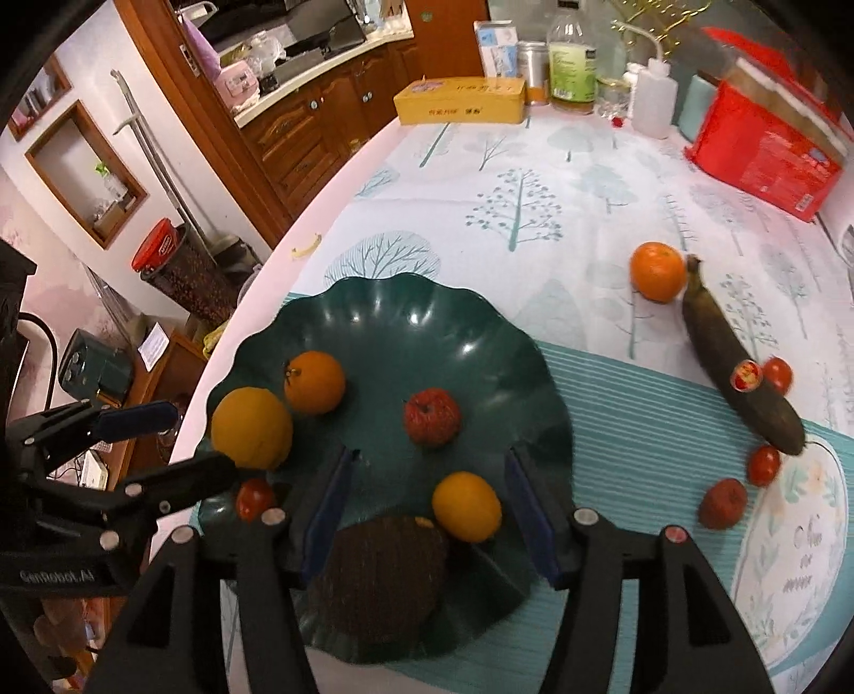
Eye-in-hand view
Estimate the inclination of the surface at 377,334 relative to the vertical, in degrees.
About 75°
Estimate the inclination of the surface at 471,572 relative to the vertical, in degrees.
About 72°
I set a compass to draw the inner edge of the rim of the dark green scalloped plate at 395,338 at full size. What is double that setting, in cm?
About 21.9 centimetres
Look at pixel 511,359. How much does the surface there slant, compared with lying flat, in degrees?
About 30°
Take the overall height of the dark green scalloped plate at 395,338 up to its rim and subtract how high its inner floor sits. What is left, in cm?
About 1.9 centimetres
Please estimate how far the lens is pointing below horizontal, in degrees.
About 59°
